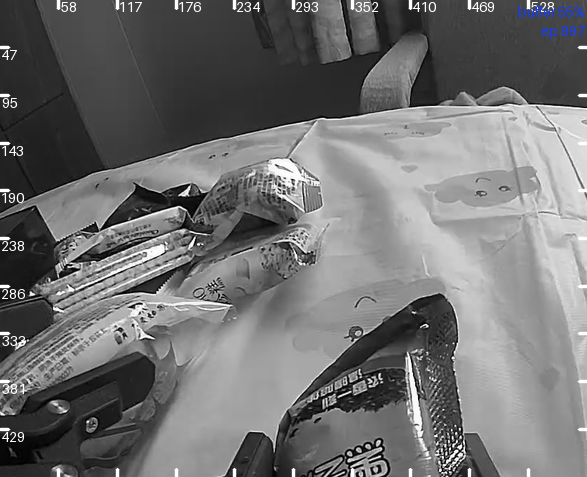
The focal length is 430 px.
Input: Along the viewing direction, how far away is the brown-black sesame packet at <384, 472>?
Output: Roughly 79 mm.
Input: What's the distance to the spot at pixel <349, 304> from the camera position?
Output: About 181 mm.
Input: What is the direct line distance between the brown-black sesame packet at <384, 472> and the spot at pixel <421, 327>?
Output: Roughly 43 mm.
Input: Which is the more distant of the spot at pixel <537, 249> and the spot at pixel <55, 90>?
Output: The spot at pixel <55, 90> is deeper.
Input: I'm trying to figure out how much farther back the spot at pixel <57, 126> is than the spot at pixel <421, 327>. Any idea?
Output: Approximately 1533 mm.
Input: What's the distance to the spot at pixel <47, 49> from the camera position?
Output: Looks like 1556 mm.
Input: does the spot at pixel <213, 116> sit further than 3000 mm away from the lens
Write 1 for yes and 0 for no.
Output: 0
